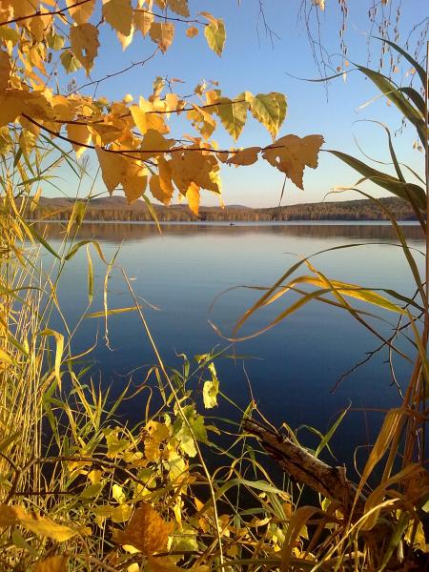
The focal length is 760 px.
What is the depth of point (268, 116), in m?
2.332
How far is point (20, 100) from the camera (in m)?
2.163
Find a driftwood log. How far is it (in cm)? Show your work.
Location: (307, 467)
Edge pixels: (243, 420), (362, 509)
Span in the image = √((362 − 243)² + (509 − 420)²) = 149 px
True span ≈ 45.0 cm
Distance from the camera = focal length × true span ÷ span in the image = 760 × 45.0 ÷ 149 = 229.5 cm
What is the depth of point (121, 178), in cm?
223.6
